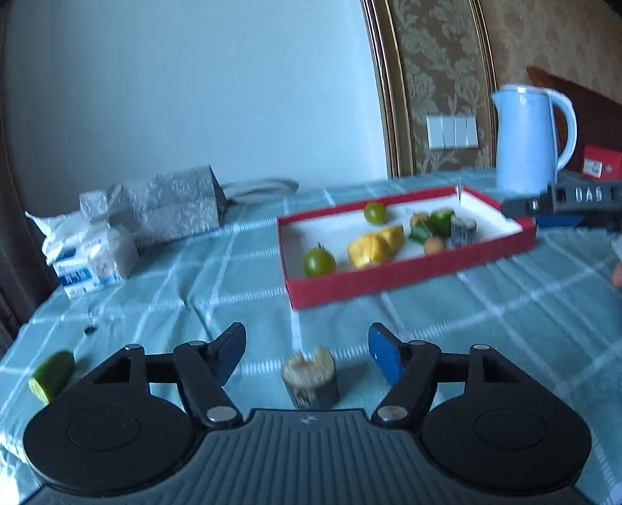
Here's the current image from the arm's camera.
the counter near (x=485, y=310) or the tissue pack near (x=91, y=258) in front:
the counter
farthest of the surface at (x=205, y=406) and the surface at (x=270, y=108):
the surface at (x=270, y=108)
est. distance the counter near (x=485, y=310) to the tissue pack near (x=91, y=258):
509 mm
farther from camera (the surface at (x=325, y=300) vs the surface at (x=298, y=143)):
the surface at (x=298, y=143)
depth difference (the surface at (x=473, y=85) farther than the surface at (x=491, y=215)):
262 mm
